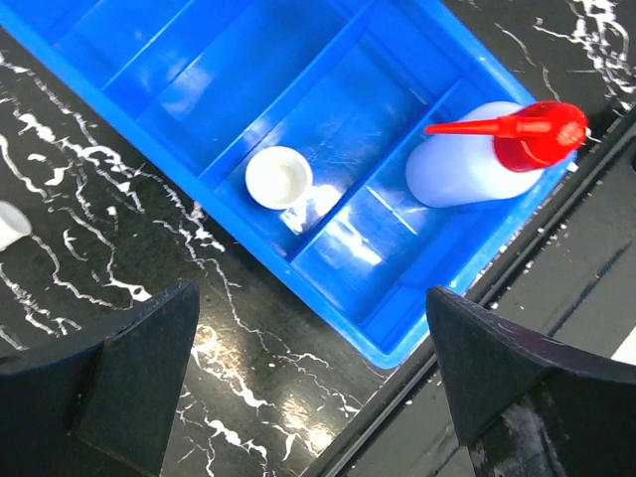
Is the white squeeze bottle too wide to fit between the fingers when they open to 80 mm?
A) Yes B) No
B)
For the blue bin at (206, 83) to reach the white squeeze bottle, which vertical direction in the image does it need to move?
A) up B) down
B)
is the blue bin at (206, 83) left or right of the white squeeze bottle in this picture?
A) right B) left
B)
